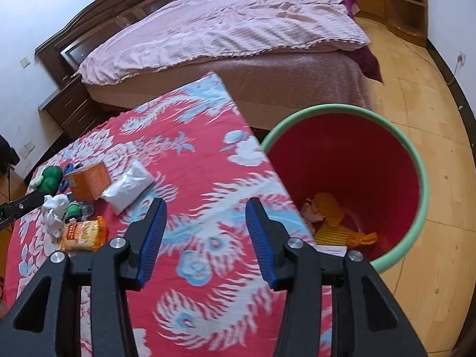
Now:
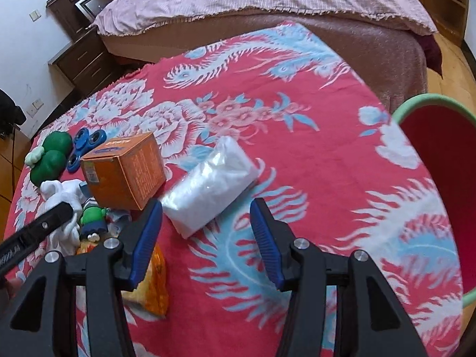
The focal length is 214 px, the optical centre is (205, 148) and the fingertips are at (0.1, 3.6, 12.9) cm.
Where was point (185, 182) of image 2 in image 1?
[114, 183]
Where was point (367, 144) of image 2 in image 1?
[223, 155]
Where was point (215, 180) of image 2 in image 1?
[127, 181]
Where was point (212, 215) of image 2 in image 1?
[129, 201]
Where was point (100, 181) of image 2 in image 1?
[76, 185]
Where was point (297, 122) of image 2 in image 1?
[183, 148]
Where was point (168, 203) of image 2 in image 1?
[105, 193]
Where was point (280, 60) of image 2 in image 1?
[188, 108]
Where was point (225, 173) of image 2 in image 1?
[133, 178]
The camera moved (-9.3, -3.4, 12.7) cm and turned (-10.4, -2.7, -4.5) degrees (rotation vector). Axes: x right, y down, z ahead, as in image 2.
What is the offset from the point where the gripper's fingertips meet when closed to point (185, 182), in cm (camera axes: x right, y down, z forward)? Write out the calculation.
Match in image 1: (114, 183)
Lens distortion: too large to triangulate
Depth by eye ≈ 13.5 cm
Right of the camera = (x − centre x) × depth ÷ focal length = (185 − 205) × 13.5 ÷ 214 = -1.3 cm
Down from the camera = (y − centre y) × depth ÷ focal length = (182 − 148) × 13.5 ÷ 214 = 2.1 cm
From the fingertips = (right, down, depth) − fingertips = (-1.3, 2.1, 13.5) − (0.1, 3.6, 12.9) = (-1.4, -1.5, 0.6) cm
Between the fingers? maybe
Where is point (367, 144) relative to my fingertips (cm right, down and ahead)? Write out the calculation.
Match in image 1: (223, 155)
Lens distortion: too large to triangulate
Depth by eye ≈ 13.3 cm
Right of the camera ≈ 12.9 cm
Down from the camera ≈ -0.3 cm
From the fingertips = (right, down, depth) − fingertips = (12.9, -0.3, 13.3) − (0.1, 3.6, 12.9) = (12.8, -3.9, 0.4) cm
Between the fingers? no
